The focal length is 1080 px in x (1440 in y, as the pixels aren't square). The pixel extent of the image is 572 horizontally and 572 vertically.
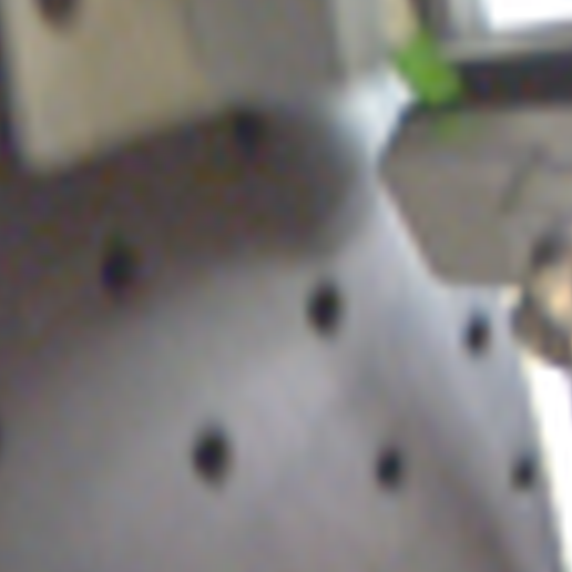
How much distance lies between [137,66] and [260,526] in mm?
53

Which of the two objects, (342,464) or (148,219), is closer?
(148,219)

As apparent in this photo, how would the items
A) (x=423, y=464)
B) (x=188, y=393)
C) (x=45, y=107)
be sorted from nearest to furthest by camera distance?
(x=45, y=107) < (x=188, y=393) < (x=423, y=464)

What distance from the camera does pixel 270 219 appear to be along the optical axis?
5.87 inches

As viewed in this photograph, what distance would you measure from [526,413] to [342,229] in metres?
0.052

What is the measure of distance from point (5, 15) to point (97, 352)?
3.4 centimetres

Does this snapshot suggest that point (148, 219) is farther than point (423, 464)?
No

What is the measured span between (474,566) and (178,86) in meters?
0.087

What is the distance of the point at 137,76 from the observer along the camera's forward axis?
0.130 metres

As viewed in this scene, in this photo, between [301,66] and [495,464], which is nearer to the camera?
[301,66]

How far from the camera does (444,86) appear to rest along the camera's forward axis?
0.432 feet

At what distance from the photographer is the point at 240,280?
0.146 metres

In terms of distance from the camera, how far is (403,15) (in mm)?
130

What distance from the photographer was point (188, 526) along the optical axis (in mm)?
144

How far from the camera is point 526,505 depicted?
0.191 meters

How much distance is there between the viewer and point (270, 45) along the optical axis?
0.126m

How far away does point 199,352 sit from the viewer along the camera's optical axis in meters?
0.143

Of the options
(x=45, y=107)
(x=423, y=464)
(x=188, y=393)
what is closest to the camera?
(x=45, y=107)

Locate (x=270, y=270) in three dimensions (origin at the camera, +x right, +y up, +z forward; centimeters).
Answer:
(-0.2, 0.2, 15.0)

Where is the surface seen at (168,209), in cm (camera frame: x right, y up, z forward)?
(-1.5, 0.7, 13.8)

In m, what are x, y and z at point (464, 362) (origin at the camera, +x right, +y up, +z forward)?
(0.030, -0.010, 0.177)
